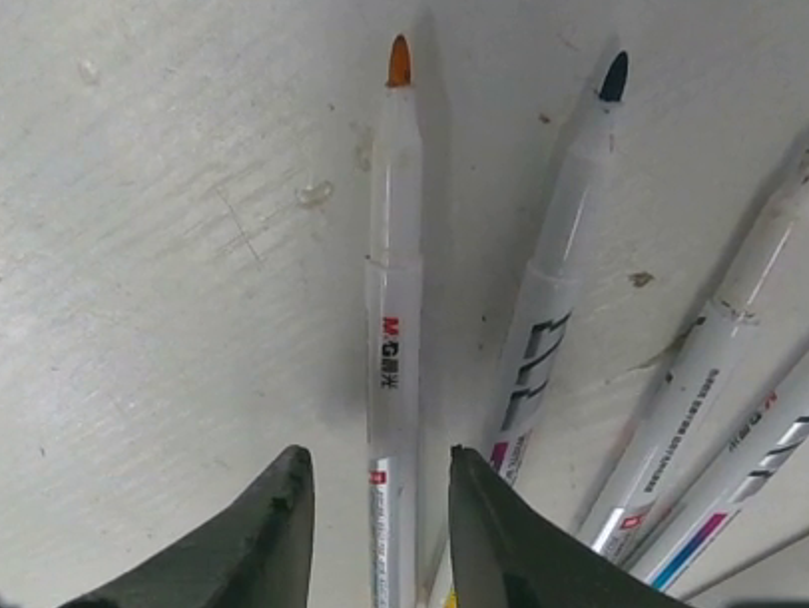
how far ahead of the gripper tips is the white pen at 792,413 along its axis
0.2 inches.

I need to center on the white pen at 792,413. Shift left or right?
Going by the photo, right.

